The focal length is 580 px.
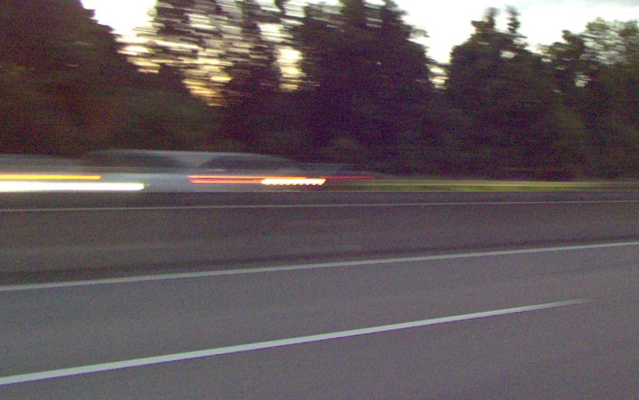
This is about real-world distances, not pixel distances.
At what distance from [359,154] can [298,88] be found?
6246 millimetres

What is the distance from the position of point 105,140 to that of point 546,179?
32465 mm

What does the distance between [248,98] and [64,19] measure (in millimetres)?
11821

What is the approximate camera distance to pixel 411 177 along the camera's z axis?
3436 cm

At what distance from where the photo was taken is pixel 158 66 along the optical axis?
1486 inches

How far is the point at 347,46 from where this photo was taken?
128 ft

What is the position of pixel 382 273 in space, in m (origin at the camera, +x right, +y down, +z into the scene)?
(0.92, 1.01, 8.35)

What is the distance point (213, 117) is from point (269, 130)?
421cm

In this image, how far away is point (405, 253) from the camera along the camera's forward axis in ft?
33.3

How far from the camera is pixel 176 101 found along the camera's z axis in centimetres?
3526

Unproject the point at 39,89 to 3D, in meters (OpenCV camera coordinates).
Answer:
(-14.76, -5.75, 33.22)

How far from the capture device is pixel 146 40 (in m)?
37.3

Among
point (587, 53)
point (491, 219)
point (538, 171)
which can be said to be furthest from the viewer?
point (587, 53)

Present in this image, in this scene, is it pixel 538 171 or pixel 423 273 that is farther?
pixel 538 171

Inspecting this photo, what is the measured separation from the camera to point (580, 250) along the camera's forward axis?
417 inches

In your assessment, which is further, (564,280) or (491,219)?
(491,219)

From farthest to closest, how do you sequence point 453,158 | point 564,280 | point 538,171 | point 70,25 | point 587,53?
1. point 587,53
2. point 538,171
3. point 453,158
4. point 70,25
5. point 564,280

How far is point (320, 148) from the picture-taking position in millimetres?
40540

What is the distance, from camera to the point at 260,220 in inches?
370

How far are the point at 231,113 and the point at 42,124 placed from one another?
36.9 ft

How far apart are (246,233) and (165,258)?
1236 millimetres

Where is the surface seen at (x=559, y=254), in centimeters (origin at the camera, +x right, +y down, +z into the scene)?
(431, 95, 1007)
